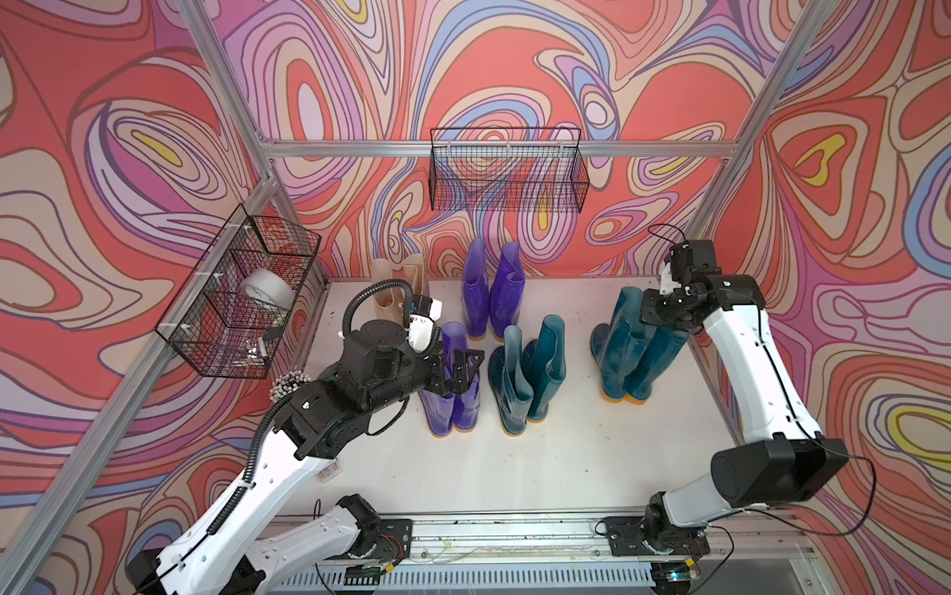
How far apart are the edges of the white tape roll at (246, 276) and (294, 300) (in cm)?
12.2
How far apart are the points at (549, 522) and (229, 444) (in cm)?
72.6
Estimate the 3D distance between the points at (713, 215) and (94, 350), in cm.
137.5
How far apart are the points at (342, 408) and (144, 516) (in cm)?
48.6
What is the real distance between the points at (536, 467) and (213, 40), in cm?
113.4
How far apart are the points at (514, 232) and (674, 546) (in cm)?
86.6
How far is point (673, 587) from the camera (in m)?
0.72
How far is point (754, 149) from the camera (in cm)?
88.6
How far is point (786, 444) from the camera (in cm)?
41.4
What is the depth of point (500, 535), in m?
0.76
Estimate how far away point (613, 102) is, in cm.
86.5
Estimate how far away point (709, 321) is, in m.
0.53
